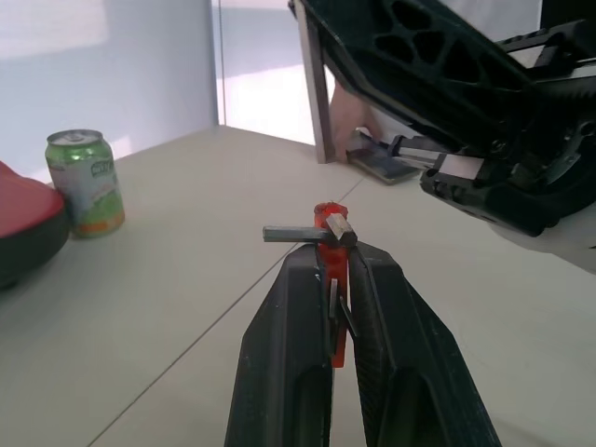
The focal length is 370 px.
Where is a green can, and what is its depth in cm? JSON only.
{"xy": [79, 157], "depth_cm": 39.4}
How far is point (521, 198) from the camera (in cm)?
9.6
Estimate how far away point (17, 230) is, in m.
0.324
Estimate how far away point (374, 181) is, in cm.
59.6
